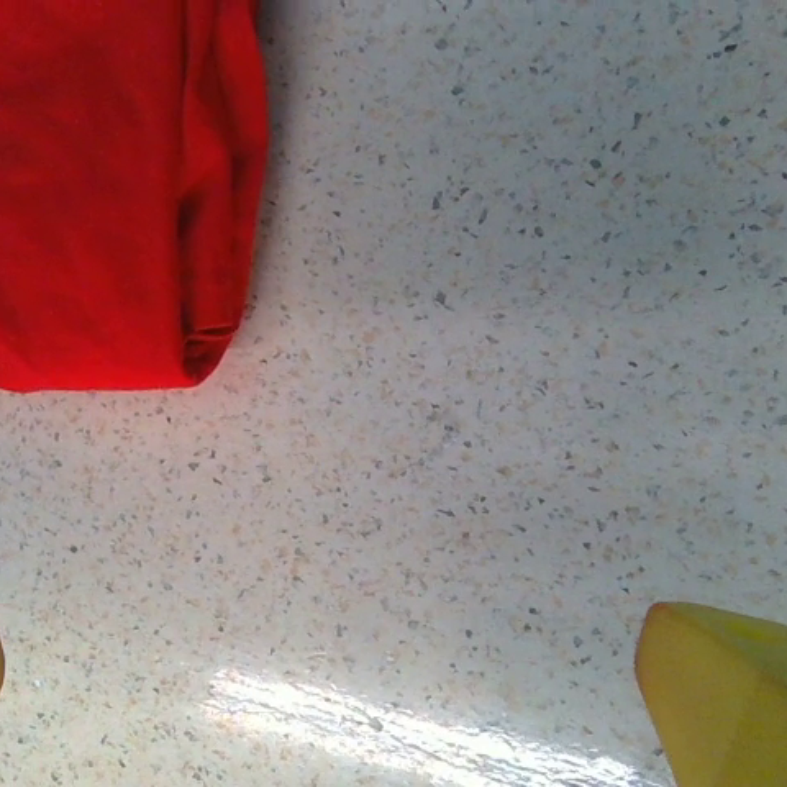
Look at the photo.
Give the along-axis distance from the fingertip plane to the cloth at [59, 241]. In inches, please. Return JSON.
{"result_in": 6.3}
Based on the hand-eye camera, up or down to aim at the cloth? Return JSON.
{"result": "up"}
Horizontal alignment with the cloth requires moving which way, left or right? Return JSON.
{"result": "left"}
